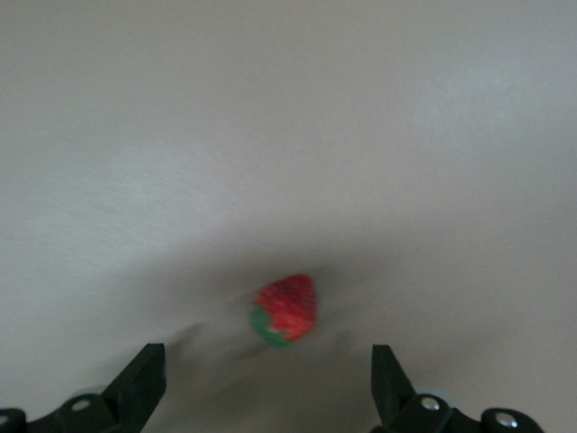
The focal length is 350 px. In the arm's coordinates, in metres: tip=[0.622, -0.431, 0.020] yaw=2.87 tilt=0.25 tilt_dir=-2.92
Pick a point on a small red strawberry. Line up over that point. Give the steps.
Small red strawberry: at (285, 306)
Where the gripper would land: (265, 345)
Offset right in the picture ≈ 0.010 m
Offset up in the picture ≈ 0.019 m
Picture right, in the arm's axes = (cos(yaw), sin(yaw)) = (cos(2.87), sin(2.87)) = (-0.963, 0.268)
Picture up, in the arm's axes = (-sin(yaw), cos(yaw)) = (-0.268, -0.963)
Move = offset right × picture right + offset up × picture up = 0.010 × (-0.963, 0.268) + 0.019 × (-0.268, -0.963) = (-0.015, -0.016) m
Goal = tip + move = (0.622, -0.431) + (-0.015, -0.016) = (0.607, -0.447) m
Length of the move = √((-0.015)² + (-0.016)²) = 0.022 m
Lined up already (within 0.02 m)? 0.022 ≥ 0.02, so no
